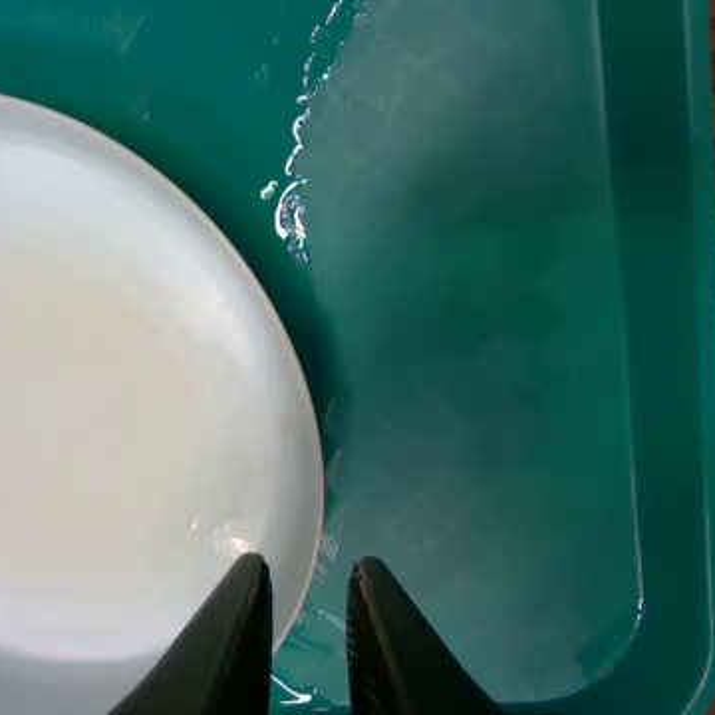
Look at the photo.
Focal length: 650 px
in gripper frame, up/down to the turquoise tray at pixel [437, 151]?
up 5.2 cm
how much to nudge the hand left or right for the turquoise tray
right 3.0 cm
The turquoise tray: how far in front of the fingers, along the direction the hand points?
approx. 8.4 cm
